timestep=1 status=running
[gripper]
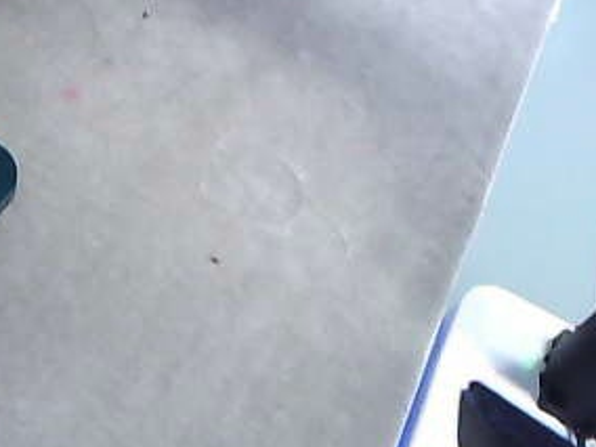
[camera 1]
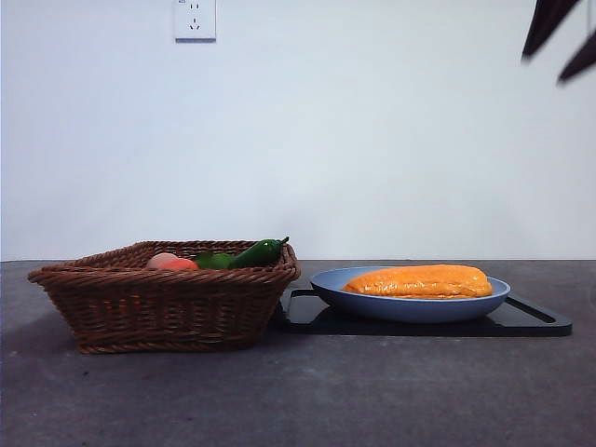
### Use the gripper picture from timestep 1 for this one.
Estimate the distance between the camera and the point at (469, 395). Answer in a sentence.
The distance between the lens and the point at (469, 395) is 0.120 m.

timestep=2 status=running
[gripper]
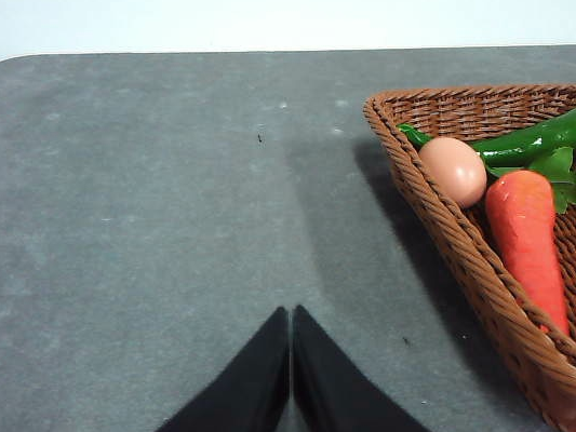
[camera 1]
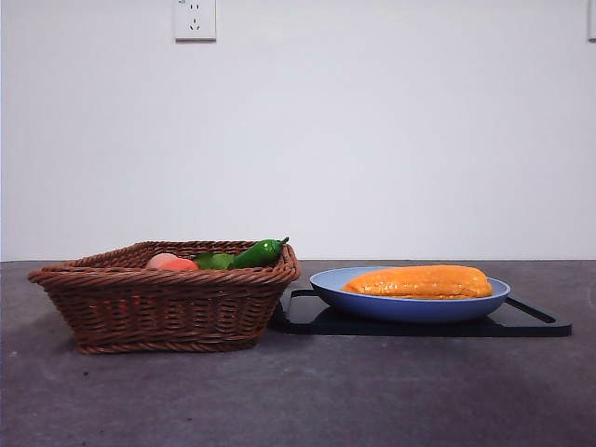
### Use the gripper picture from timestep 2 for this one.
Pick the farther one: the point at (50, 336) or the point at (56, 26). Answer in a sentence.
Seen from the camera, of the point at (50, 336) and the point at (56, 26) the further one is the point at (56, 26).

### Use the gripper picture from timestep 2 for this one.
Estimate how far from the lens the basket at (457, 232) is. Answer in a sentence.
The distance from the camera to the basket at (457, 232) is 0.247 m.

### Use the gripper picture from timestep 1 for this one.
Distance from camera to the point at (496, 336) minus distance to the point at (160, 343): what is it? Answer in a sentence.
The point at (496, 336) is farther from the camera than the point at (160, 343) by 0.081 m.

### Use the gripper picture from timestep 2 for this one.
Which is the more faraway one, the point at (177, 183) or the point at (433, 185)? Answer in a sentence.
Of the point at (177, 183) and the point at (433, 185), the more remote from the camera is the point at (177, 183).

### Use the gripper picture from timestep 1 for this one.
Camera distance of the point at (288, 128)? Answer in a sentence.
The camera sees the point at (288, 128) at a depth of 0.605 m.

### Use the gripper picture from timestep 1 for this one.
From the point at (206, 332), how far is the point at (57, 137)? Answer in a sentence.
In the real scene, the point at (206, 332) and the point at (57, 137) are separated by 0.145 m, point to point.

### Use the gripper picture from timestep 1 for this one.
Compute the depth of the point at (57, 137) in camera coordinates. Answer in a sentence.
The z-distance from the camera to the point at (57, 137) is 0.537 m.

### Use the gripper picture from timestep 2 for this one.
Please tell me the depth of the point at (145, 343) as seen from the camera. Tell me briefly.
The point at (145, 343) sits 0.270 m from the camera.

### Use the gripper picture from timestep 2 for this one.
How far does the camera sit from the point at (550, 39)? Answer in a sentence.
The z-distance from the camera to the point at (550, 39) is 0.738 m.

